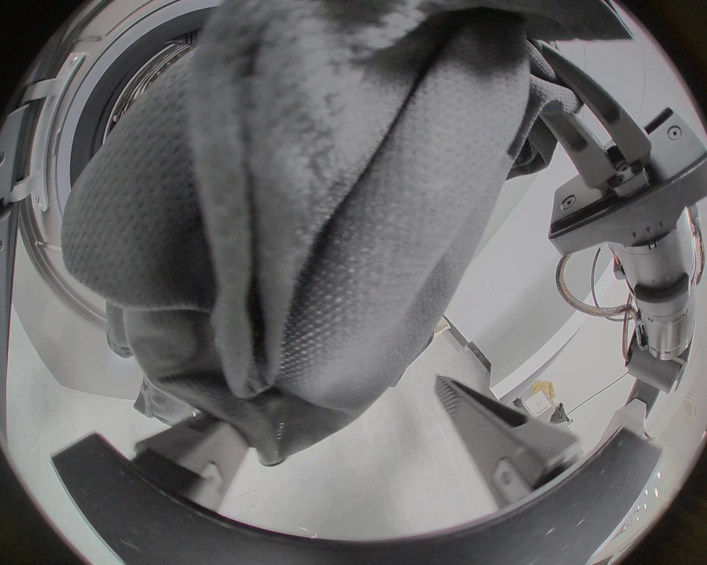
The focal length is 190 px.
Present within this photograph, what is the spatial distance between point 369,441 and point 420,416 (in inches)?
13.85

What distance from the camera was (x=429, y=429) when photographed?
0.677m

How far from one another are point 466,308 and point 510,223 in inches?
46.50

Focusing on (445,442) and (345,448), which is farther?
(445,442)

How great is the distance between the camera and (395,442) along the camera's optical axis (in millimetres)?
536

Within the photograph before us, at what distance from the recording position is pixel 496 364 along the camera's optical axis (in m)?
1.618

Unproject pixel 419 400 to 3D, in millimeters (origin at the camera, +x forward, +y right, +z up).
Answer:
(809, 324, -584)

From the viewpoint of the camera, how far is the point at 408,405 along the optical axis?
736mm

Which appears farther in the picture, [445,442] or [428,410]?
[428,410]

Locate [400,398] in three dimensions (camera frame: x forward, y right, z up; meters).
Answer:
(0.740, 0.206, -0.517)

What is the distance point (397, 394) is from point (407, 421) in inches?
4.99

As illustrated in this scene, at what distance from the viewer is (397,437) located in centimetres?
55.7

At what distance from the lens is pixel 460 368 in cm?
146.3

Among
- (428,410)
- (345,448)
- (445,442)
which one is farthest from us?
(428,410)

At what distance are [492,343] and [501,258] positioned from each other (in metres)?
1.022

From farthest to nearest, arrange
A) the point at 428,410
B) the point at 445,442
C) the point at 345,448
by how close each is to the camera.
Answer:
the point at 428,410 > the point at 445,442 > the point at 345,448

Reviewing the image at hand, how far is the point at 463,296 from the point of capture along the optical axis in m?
2.105

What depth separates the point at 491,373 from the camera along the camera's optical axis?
1.548m

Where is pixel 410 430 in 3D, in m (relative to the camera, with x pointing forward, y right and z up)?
(0.618, 0.228, -0.595)

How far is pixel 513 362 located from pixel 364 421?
1594 mm

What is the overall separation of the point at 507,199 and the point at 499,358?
5.582 ft

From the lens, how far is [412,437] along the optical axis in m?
0.591
